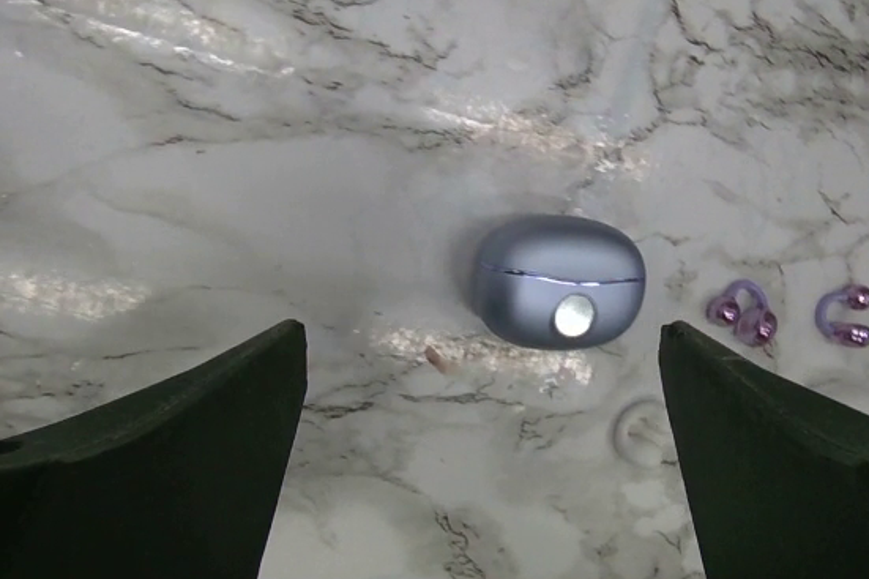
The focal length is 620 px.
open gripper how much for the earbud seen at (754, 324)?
2.8 cm

